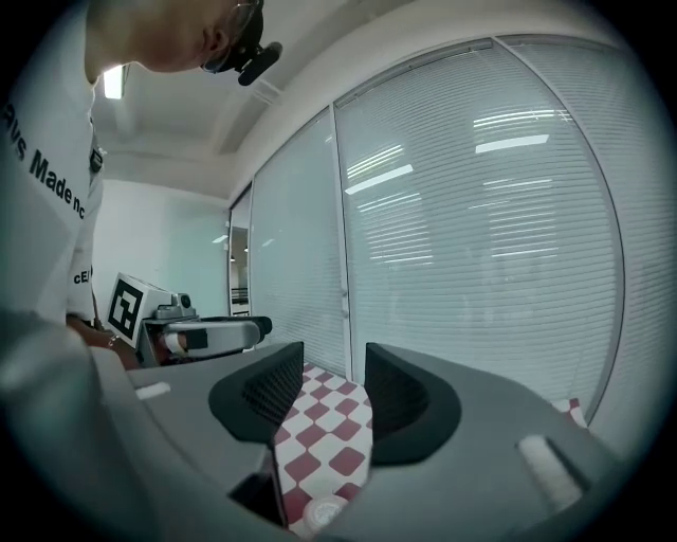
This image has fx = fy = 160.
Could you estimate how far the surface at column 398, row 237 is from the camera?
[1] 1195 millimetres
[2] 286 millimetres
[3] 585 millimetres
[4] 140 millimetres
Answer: 3
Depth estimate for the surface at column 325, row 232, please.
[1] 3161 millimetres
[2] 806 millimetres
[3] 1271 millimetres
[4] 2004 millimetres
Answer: 2
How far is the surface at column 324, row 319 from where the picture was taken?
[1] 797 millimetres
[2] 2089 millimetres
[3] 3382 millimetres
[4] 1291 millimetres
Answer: 1
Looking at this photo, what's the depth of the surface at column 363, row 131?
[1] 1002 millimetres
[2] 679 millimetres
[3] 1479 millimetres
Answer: 2
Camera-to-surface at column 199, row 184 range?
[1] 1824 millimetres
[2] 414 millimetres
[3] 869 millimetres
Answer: 1
